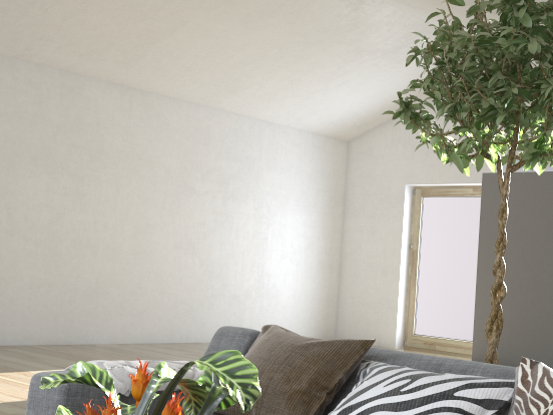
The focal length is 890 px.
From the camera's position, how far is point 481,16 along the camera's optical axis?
3.19 metres

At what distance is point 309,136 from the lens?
38.8 feet

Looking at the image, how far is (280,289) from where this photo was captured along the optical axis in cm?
1143

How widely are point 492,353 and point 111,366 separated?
1312 millimetres

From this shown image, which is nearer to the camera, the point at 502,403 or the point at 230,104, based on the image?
the point at 502,403

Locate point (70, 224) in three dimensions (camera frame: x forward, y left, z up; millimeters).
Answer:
(9014, 2105, -169)

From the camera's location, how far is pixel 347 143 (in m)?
12.5

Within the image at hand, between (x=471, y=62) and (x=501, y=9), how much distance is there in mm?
218

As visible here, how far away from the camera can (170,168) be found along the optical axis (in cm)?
1003

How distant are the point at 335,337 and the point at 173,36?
5.26 meters

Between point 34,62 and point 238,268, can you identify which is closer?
point 34,62

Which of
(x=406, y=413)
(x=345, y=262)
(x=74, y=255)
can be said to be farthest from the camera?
(x=345, y=262)

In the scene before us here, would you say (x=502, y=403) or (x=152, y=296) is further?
(x=152, y=296)

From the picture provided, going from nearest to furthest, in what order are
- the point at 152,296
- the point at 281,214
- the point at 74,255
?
the point at 74,255
the point at 152,296
the point at 281,214

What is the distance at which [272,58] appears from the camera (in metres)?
9.68

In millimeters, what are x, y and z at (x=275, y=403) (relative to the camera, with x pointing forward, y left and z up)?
(2781, 2, -614)

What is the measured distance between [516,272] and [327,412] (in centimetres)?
783

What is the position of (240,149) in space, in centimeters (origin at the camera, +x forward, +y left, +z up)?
(1087, 44, 70)

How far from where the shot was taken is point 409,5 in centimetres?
843

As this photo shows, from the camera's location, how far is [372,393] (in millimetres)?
2578

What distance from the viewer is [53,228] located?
8.87 metres

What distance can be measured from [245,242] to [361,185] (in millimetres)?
2154

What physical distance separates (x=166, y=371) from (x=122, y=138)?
8464 mm
